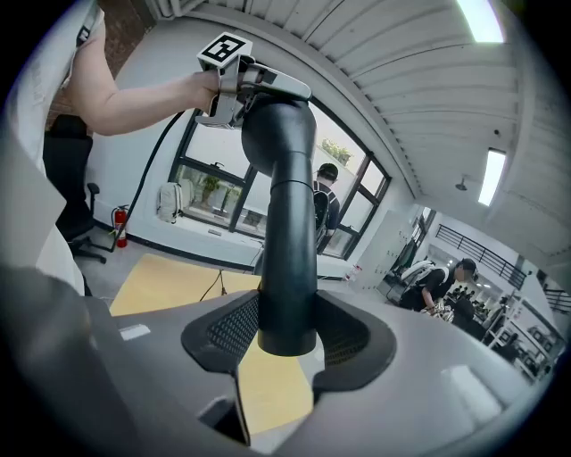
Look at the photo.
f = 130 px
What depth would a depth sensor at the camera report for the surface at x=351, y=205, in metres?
2.41
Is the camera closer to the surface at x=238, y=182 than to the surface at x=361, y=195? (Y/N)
Y
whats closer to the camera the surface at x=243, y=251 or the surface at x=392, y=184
surface at x=243, y=251
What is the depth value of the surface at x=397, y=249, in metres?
2.39
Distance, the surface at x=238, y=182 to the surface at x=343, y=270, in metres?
2.57
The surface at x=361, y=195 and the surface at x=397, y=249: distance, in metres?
1.42
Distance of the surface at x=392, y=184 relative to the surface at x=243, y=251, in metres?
3.24
